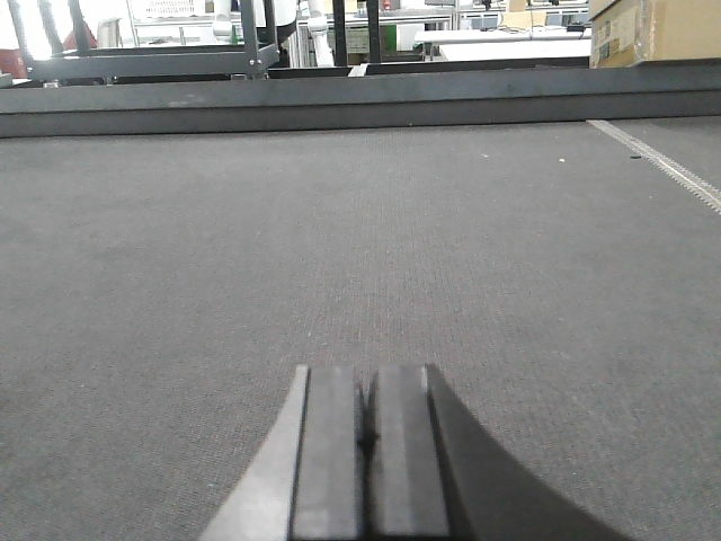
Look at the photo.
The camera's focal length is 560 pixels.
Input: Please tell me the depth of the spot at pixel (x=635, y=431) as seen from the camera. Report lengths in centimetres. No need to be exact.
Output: 29 centimetres, roughly.
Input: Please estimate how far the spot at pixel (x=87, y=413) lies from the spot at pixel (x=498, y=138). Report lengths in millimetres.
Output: 654 millimetres
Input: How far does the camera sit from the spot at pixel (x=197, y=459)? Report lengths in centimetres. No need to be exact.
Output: Roughly 28 centimetres.
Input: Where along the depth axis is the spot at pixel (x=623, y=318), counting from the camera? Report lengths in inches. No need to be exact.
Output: Somewhere near 15 inches.
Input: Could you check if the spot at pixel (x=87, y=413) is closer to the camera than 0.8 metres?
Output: Yes.
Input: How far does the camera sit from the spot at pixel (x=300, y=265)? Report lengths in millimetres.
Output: It's 473 millimetres away.
